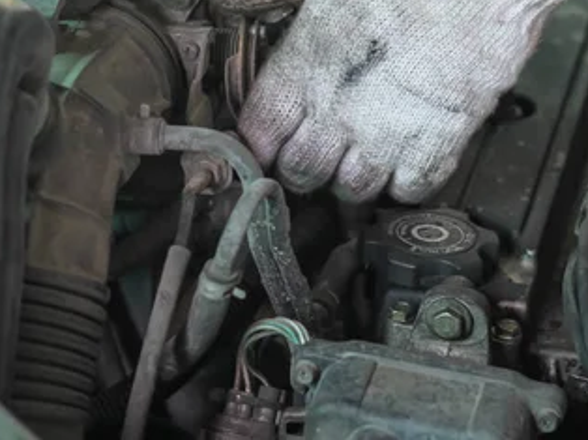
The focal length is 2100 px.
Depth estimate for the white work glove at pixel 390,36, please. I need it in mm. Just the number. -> 1005
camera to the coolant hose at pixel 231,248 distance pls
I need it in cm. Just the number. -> 88.7
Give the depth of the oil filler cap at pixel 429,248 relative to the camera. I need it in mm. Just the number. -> 981
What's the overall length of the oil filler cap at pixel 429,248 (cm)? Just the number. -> 6.2
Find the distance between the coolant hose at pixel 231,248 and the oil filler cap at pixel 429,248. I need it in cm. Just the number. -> 13.2
